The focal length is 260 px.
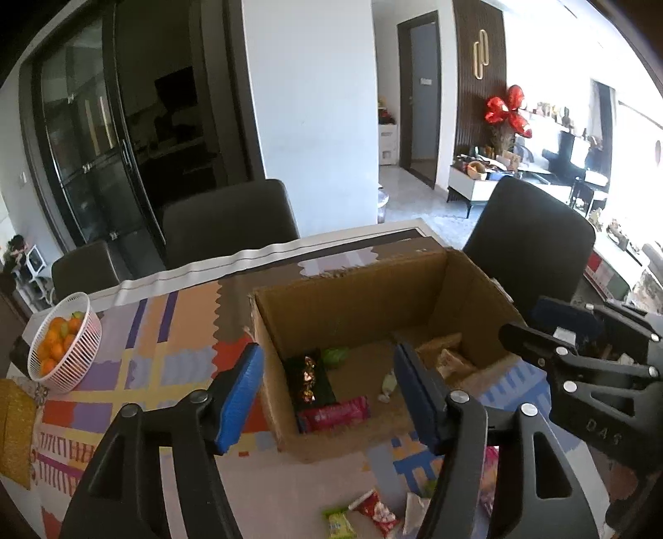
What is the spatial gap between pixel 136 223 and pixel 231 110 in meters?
0.909

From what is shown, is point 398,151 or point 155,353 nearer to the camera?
point 155,353

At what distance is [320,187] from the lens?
1286mm

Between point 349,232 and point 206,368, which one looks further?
point 349,232

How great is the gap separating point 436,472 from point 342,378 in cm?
17.6

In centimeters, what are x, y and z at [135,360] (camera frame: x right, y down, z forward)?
(-35.1, 14.3, 34.9)

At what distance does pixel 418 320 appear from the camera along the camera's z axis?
351 mm

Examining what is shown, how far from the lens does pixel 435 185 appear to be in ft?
8.238

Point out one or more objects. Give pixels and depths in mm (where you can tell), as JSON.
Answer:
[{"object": "tan packet", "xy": [446, 357], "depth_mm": 272}, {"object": "open cardboard box", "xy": [356, 294], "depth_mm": 275}, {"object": "red wrapped bar", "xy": [334, 413], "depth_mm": 258}, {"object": "green packet", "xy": [339, 523]}, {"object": "gold-red foil candy", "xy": [308, 378], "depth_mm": 299}, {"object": "green foil sweet", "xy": [336, 355], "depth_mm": 328}]

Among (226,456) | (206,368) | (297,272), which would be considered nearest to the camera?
(226,456)

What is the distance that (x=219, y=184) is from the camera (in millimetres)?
1396

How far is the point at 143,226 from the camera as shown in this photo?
127.5 cm

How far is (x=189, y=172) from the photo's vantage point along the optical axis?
2.637 metres

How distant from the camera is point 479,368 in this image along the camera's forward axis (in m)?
0.258

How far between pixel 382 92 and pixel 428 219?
2.367m

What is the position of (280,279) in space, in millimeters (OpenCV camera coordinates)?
(-92, -5, 487)

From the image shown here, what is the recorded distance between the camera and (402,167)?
10.690ft

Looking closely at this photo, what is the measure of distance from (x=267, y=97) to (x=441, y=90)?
6.414 feet
